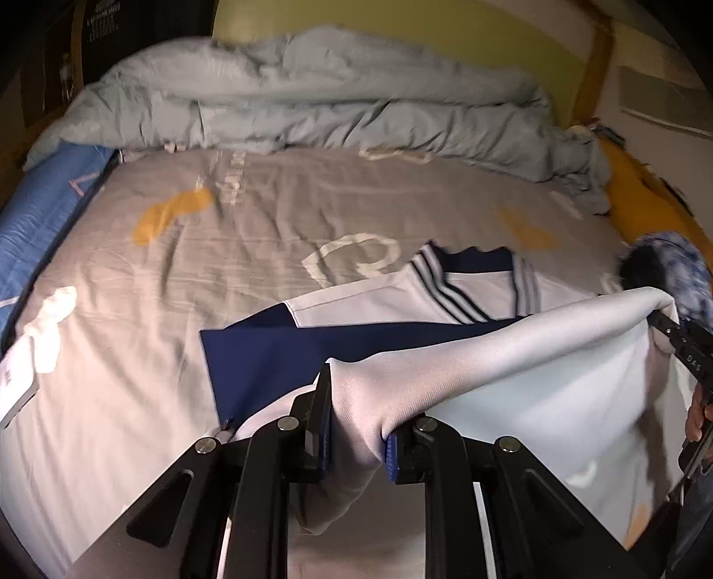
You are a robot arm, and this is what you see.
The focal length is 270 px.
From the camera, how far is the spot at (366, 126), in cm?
It's about 47.4 cm away.

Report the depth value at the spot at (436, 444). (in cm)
I'd say 6.7 cm.

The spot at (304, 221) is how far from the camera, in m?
It's about 0.349 m away.

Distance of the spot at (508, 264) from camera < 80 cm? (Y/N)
Y

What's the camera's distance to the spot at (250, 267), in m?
Roughly 0.281 m from the viewpoint.

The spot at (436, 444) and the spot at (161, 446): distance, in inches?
About 8.0 in.

